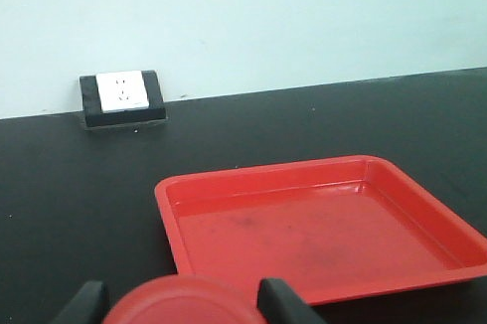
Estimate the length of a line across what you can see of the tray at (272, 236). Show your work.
Actual size ≈ 32.8 cm
Edges: (170, 248), (456, 215)
Size in pixels = √((456 − 170)² + (248 − 215)²) = 288 px
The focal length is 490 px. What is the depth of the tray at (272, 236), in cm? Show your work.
Distance = focal length × actual size / size in pixels = 490 × 32.8 / 288 = 55.8 cm
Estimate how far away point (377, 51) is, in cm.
106.5
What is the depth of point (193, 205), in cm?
65.1
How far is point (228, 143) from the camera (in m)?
0.825
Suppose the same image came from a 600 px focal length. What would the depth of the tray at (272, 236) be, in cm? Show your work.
Distance = focal length × actual size / size in pixels = 600 × 32.8 / 288 = 68.3 cm
